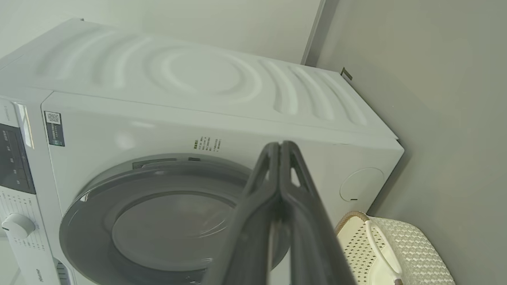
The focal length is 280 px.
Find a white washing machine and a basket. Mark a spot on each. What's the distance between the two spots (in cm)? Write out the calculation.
White washing machine: pixel (126, 120), depth ≈ 44.7 cm
Basket: pixel (402, 276), depth ≈ 44.0 cm
Difference across the image ≈ 49.8 cm
Depth difference = 44.7 − 44.0 = 0.7 cm
Total distance = √(difference across the image² + depth difference²) = √(49.8² + 0.7²) = 49.8 cm
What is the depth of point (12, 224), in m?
0.507
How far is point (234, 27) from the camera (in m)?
1.041
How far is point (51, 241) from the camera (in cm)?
55.1
